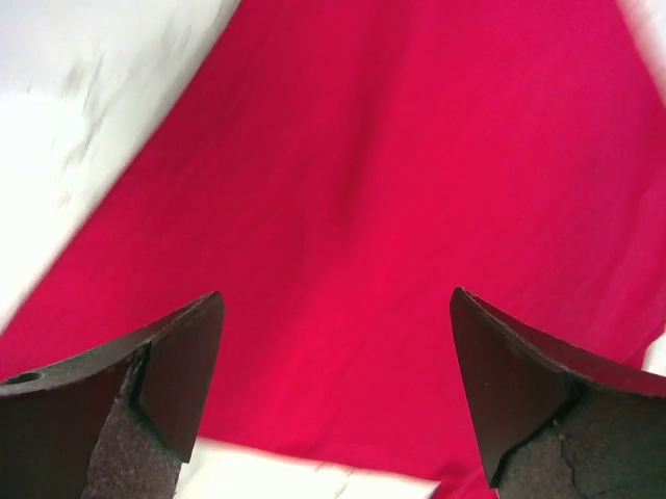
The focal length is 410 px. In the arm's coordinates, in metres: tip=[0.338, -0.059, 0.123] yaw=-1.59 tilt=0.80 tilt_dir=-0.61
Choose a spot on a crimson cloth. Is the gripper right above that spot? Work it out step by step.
Crimson cloth: at (361, 158)
Where the gripper would land: (248, 247)
Offset right in the picture ≈ 0.074 m
Offset up in the picture ≈ 0.049 m
Picture right, in the arm's axes = (cos(yaw), sin(yaw)) = (cos(-1.59), sin(-1.59)) = (-0.019, -1.000)
Picture up, in the arm's axes = (-sin(yaw), cos(yaw)) = (1.000, -0.019)
Move = offset right × picture right + offset up × picture up = 0.074 × (-0.019, -1.000) + 0.049 × (1.000, -0.019) = (0.048, -0.075) m
New position = tip + move = (0.338, -0.059) + (0.048, -0.075) = (0.386, -0.134) m
Distance to move = √(0.048² + (-0.075)²) = 0.089 m
Lined up (within 0.02 m)? 0.089 ≥ 0.02, so no
